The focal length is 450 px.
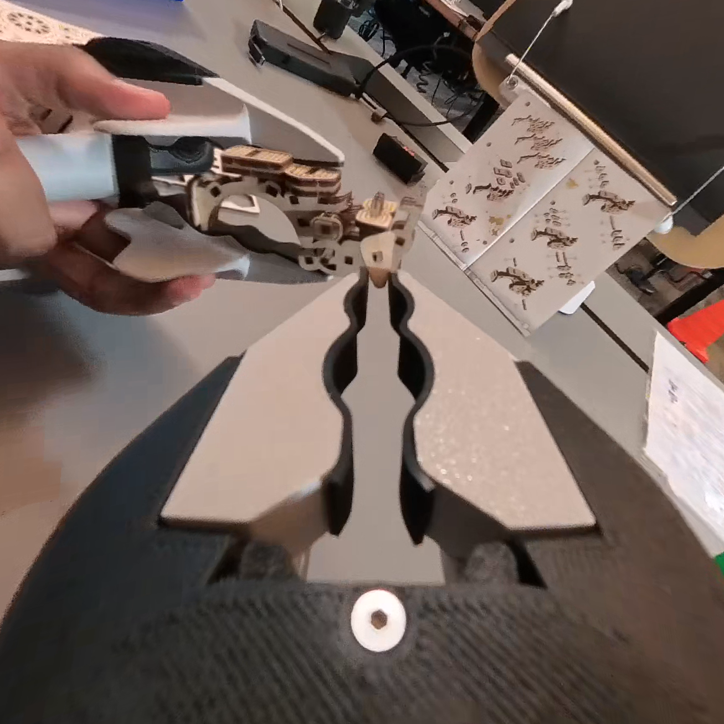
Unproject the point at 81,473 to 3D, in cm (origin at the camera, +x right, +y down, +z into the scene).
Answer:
(-11.0, 4.2, 18.9)

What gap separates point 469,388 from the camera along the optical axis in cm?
8.7

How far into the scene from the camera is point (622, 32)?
37.1 centimetres

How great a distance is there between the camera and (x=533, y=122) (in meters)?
0.393

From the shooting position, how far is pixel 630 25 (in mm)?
368

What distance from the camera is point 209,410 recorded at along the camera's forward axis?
0.085 metres

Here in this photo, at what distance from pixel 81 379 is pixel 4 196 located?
0.089m

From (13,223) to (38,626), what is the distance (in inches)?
5.51

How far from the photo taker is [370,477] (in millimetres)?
251

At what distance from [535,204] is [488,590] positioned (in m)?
0.418

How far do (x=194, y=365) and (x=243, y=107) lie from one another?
0.131 m

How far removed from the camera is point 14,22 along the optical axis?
297 mm

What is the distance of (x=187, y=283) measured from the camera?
0.568 ft

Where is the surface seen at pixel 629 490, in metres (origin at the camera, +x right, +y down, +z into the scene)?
(0.041, 0.019, 0.069)
